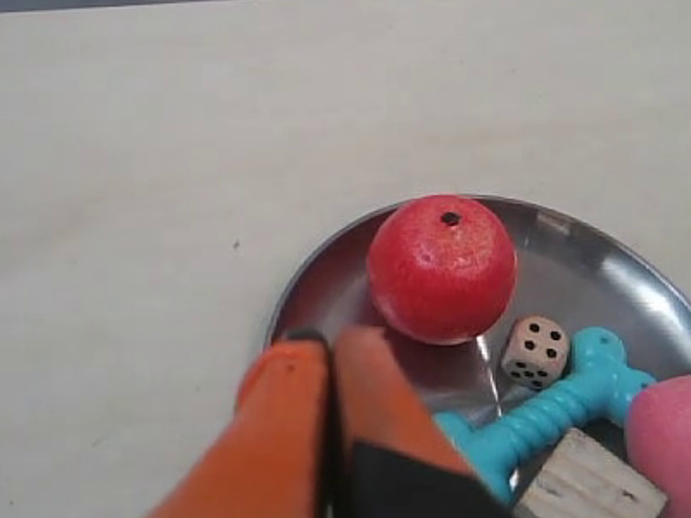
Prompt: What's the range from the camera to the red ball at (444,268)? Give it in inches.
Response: approximately 17.4 in

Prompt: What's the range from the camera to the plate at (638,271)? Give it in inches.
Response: approximately 20.3 in

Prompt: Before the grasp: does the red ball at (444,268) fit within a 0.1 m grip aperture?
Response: yes

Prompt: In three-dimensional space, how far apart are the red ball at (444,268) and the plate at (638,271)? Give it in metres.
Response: approximately 0.146 m

